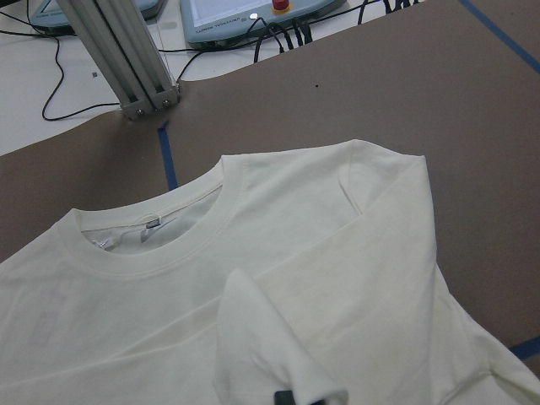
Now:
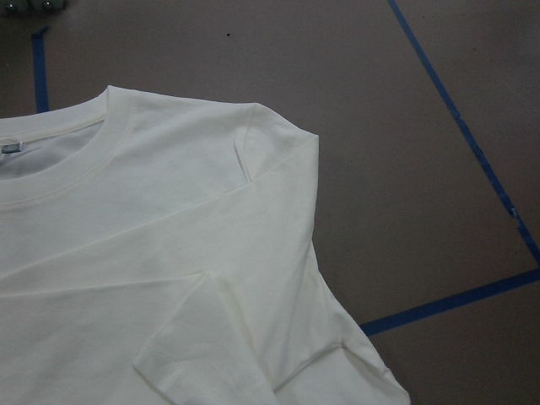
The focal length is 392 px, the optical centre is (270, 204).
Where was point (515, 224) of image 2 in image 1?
out of view
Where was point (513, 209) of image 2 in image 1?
out of view
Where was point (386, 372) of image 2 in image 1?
out of view
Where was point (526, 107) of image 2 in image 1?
out of view
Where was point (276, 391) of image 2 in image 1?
out of view
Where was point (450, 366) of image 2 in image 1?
out of view
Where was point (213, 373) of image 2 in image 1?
out of view
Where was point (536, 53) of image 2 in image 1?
out of view
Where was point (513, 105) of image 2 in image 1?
out of view
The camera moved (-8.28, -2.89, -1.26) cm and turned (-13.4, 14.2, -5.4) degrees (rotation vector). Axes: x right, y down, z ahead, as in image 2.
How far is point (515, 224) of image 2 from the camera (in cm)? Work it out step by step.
Same point in image 1: out of view, so can't triangulate
Depth ≈ 35.4 cm
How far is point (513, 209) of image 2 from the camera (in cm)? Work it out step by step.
Same point in image 1: out of view, so can't triangulate
Depth ≈ 35.9 cm
